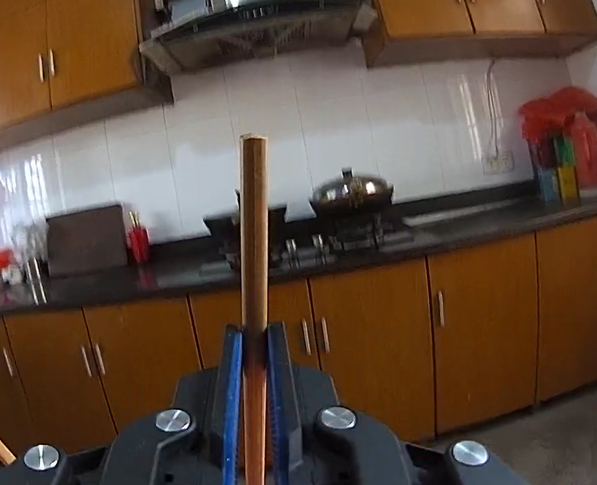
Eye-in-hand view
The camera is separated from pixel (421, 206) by 6 feet.
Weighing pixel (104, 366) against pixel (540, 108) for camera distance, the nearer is pixel (104, 366).
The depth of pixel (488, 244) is 4 feet.
